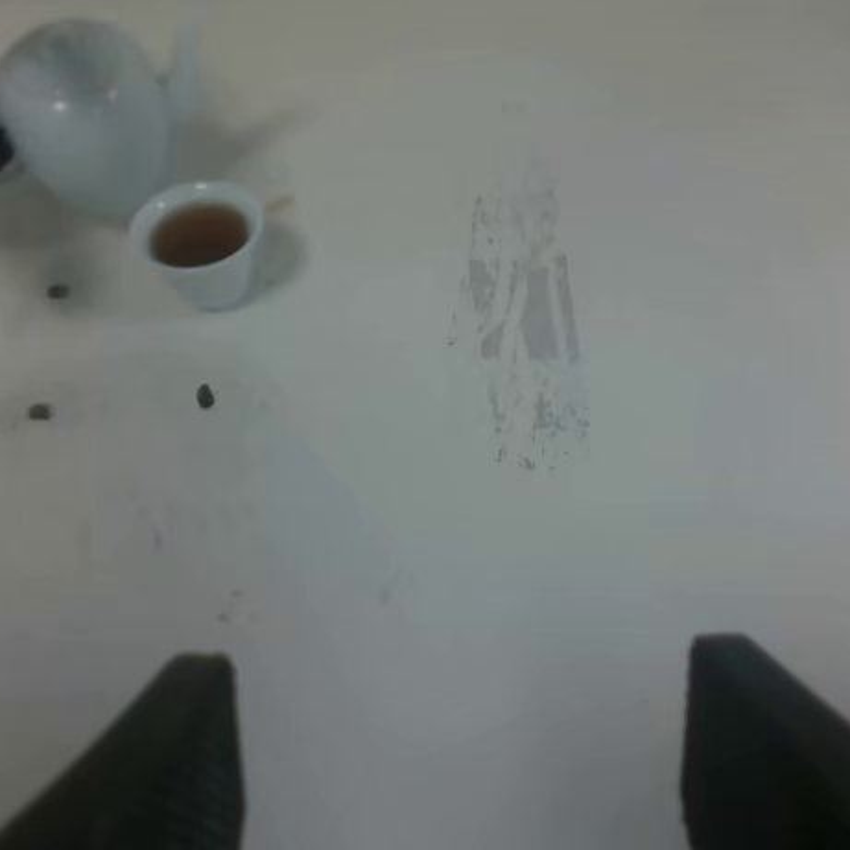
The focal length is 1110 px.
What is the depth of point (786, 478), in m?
0.420
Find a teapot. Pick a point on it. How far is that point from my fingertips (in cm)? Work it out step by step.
Where the fingertips would meet: pixel (452, 700), depth ≈ 12.0 cm
Teapot: pixel (87, 111), depth ≈ 46.2 cm
Forward = object depth - fingertip depth = 46.2 - 12.0 = 34.2 cm
Right of the fingertips ≈ -13.7 cm
Down from the fingertips ≈ -15.6 cm
Total distance = √(forward² + right² + down²) = √(34.2² + (-13.7)² + (-15.6)²) = 40.0 cm
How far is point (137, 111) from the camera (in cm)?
48.9
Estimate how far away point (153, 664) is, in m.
0.390
